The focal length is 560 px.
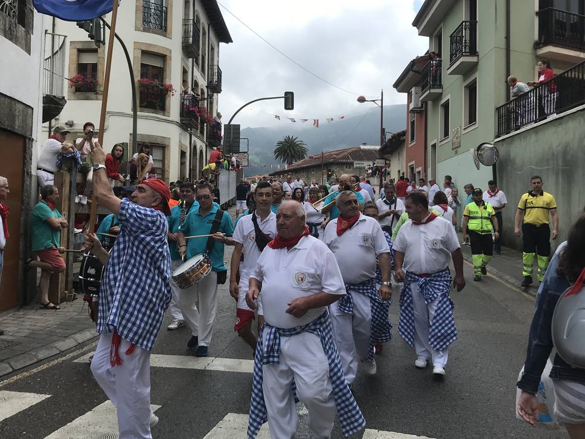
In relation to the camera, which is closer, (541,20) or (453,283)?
(453,283)

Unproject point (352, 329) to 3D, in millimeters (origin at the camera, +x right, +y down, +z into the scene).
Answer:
(572, 1043, 5438)

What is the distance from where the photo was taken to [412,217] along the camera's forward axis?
19.4 ft

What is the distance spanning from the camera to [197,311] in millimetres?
6781

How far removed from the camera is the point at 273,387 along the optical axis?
12.1 feet

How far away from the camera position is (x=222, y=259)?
684 centimetres

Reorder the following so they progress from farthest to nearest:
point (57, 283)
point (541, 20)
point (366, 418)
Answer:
point (541, 20), point (57, 283), point (366, 418)

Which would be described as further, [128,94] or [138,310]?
[128,94]

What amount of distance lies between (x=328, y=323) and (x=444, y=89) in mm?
21501

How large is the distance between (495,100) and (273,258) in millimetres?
16271

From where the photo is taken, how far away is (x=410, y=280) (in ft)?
19.8

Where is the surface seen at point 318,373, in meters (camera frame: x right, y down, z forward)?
(0.17, 0.97, 3.61)

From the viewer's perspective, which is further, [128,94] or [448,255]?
[128,94]

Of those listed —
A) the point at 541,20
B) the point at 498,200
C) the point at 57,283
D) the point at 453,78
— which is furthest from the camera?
the point at 453,78

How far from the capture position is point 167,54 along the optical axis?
969 inches

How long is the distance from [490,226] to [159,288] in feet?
28.8

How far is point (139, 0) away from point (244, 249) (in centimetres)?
2081

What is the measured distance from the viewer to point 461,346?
670 cm

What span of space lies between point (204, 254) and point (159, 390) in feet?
5.74

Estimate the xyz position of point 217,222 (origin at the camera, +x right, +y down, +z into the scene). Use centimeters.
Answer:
(-88, 3, 658)

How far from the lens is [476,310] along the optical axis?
28.7ft

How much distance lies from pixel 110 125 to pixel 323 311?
2170 centimetres

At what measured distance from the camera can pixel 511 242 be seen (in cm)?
1604
